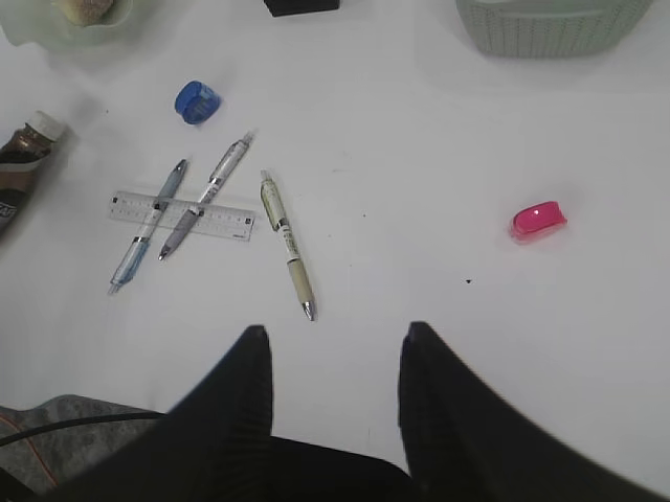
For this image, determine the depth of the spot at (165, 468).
about 6.6 cm
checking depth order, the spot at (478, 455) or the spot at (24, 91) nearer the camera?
the spot at (478, 455)
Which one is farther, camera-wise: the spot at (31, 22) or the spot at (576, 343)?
the spot at (31, 22)
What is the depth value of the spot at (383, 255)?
about 43.6 cm
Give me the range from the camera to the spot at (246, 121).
about 50.8 cm
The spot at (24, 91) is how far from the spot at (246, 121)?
about 30.0 cm
